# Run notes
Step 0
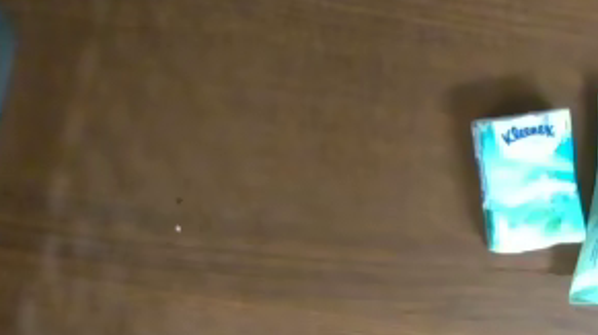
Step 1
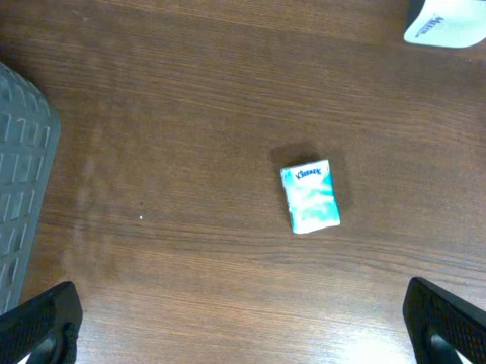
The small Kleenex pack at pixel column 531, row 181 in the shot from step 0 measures 53 millimeters across.
